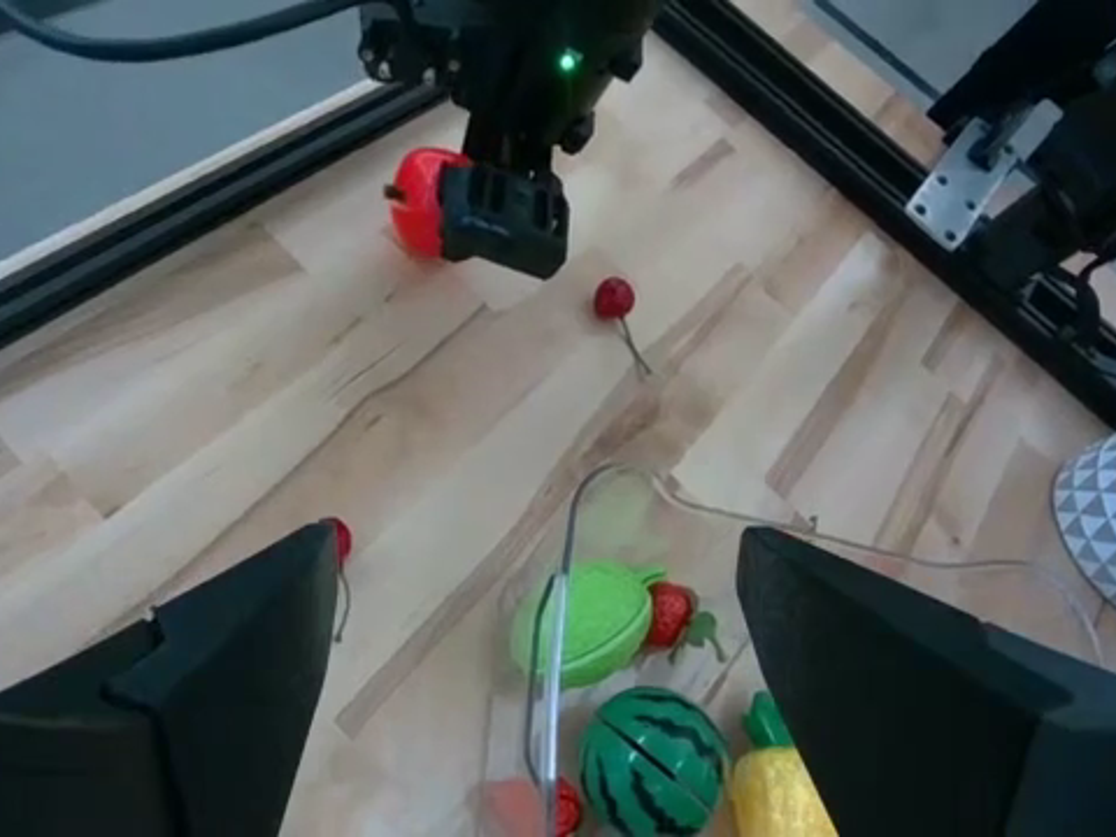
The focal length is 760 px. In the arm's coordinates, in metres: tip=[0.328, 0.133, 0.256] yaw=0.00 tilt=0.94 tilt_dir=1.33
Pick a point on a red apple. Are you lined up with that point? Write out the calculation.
Red apple: pixel (417, 208)
Going straight down, the gripper lands at: (315, 770)
Offset right in the image ≈ 0.018 m
Offset up in the image ≈ 0.280 m
Image right, in the arm's axes = (cos(yaw), sin(yaw)) = (cos(0.00), sin(0.00)) = (1.000, 0.000)
Image up, in the arm's axes = (-sin(yaw), cos(yaw)) = (0.000, 1.000)
Move = offset right × image right + offset up × image up = 0.018 × (1.000, 0.000) + 0.280 × (0.000, 1.000) = (0.018, 0.280) m
New position = tip + move = (0.328, 0.133) + (0.018, 0.280) = (0.346, 0.413) m
Distance to move = √(0.018² + 0.280²) = 0.281 m
Lined up (within 0.02 m)? 0.281 ≥ 0.02, so no
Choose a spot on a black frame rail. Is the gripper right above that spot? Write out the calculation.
Black frame rail: pixel (142, 245)
Going straight down, the gripper lands at: (315, 770)
Offset right in the image ≈ -0.117 m
Offset up in the image ≈ 0.235 m
Image right, in the arm's axes = (cos(yaw), sin(yaw)) = (cos(0.00), sin(0.00)) = (1.000, 0.000)
Image up, in the arm's axes = (-sin(yaw), cos(yaw)) = (0.000, 1.000)
Move = offset right × image right + offset up × image up = -0.117 × (1.000, 0.000) + 0.235 × (0.000, 1.000) = (-0.117, 0.235) m
New position = tip + move = (0.328, 0.133) + (-0.117, 0.235) = (0.211, 0.368) m
Distance to move = √((-0.117)² + 0.235²) = 0.263 m
Lined up (within 0.02 m)? 0.263 ≥ 0.02, so no
